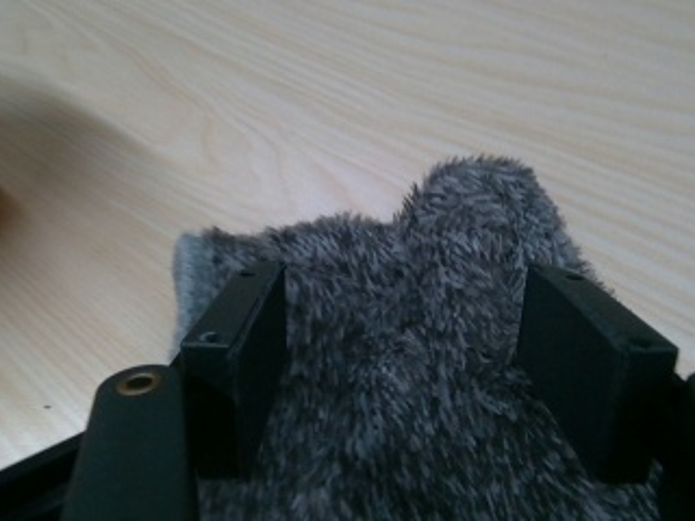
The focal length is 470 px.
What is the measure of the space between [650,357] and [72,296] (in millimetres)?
165

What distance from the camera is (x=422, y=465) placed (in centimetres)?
9.3

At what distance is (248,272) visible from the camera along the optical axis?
0.094m

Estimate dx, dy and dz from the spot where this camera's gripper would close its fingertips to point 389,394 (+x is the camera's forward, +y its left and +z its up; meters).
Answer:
(-0.007, 0.002, -0.023)

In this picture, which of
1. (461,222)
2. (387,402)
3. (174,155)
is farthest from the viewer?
(174,155)

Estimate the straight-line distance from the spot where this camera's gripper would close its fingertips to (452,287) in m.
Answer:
0.024

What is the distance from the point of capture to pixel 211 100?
0.697ft

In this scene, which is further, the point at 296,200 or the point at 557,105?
the point at 557,105

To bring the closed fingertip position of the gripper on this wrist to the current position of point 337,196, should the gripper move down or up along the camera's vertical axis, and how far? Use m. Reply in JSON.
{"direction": "up", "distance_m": 0.030}

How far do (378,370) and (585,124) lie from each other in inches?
5.67

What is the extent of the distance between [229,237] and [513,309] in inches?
3.80

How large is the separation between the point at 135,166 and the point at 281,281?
12.8 cm

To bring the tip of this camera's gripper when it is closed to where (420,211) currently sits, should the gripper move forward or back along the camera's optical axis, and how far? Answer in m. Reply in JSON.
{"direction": "forward", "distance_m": 0.051}

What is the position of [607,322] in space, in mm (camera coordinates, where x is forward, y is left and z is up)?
(71, -40, -10)

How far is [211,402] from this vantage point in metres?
0.068

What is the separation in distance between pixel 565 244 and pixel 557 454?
0.077 m

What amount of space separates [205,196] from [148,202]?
22mm

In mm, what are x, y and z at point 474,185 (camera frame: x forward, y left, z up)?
(167, -45, 27)

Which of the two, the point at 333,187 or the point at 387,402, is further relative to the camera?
the point at 333,187

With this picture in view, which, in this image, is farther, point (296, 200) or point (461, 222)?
point (296, 200)

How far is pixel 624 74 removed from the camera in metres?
0.206

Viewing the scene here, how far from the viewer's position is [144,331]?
15.1cm

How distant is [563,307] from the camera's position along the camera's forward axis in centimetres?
8.1

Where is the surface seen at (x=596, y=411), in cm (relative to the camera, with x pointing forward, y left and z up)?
(7.1, -3.8, -2.3)

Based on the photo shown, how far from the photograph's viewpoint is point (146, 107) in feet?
0.697

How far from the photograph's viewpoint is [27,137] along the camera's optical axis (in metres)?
0.206

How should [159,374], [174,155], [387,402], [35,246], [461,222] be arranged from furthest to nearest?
[174,155] > [35,246] > [461,222] > [387,402] > [159,374]
